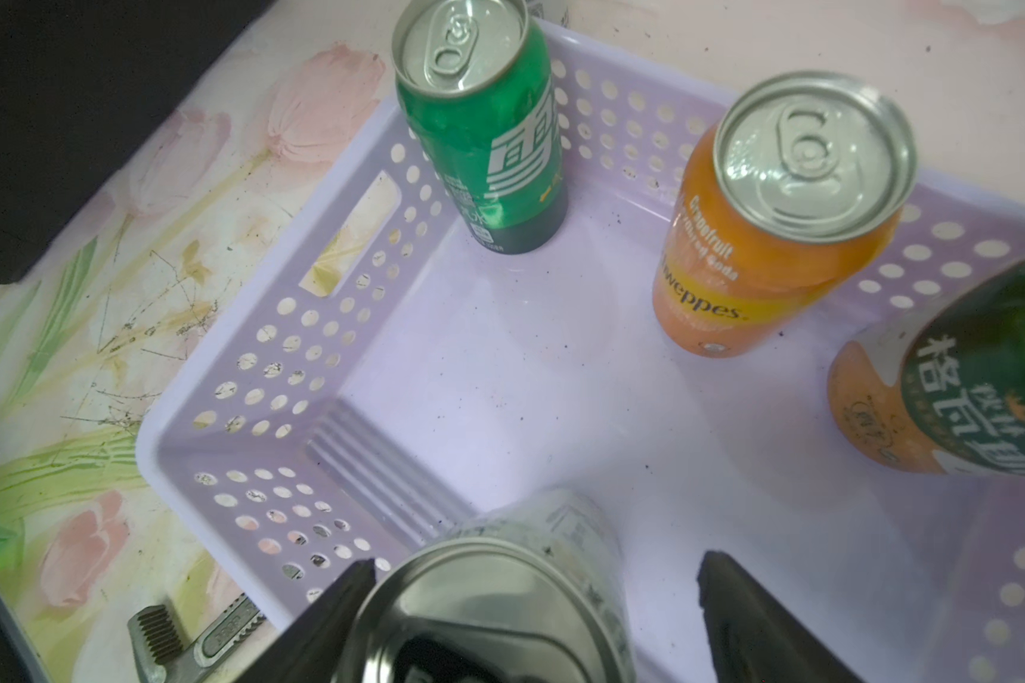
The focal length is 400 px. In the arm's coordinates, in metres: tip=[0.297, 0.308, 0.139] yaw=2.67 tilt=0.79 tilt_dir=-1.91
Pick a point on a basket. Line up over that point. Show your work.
Basket: pixel (365, 413)
Where the gripper would land: (539, 578)
Gap right in the picture ≈ -0.122 m
Gap up in the picture ≈ 0.059 m
Picture right, in the arm's axes = (cos(yaw), sin(yaw)) = (cos(2.67), sin(2.67)) = (-0.891, 0.454)
Picture up, in the arm's axes = (-sin(yaw), cos(yaw)) = (-0.454, -0.891)
Move = gap right × picture right + gap up × picture up = -0.122 × (-0.891, 0.454) + 0.059 × (-0.454, -0.891) = (0.082, -0.108) m
New position = tip + move = (0.297, 0.308) + (0.082, -0.108) = (0.379, 0.200) m
Length of the move = √(0.082² + (-0.108)²) = 0.136 m
Lined up to begin with (within 0.02 m)? 0.136 ≥ 0.02, so no
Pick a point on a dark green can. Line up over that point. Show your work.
Dark green can: pixel (468, 48)
Where the gripper would land: (539, 578)
Gap right in the picture ≈ -0.027 m
Gap up in the picture ≈ 0.166 m
Picture right, in the arm's axes = (cos(yaw), sin(yaw)) = (cos(2.67), sin(2.67)) = (-0.891, 0.454)
Picture up, in the arm's axes = (-sin(yaw), cos(yaw)) = (-0.454, -0.891)
Move = gap right × picture right + gap up × picture up = -0.027 × (-0.891, 0.454) + 0.166 × (-0.454, -0.891) = (-0.051, -0.160) m
New position = tip + move = (0.297, 0.308) + (-0.051, -0.160) = (0.246, 0.148) m
Length of the move = √((-0.051)² + (-0.160)²) = 0.168 m
Lined up to begin with (within 0.02 m)? 0.168 ≥ 0.02, so no
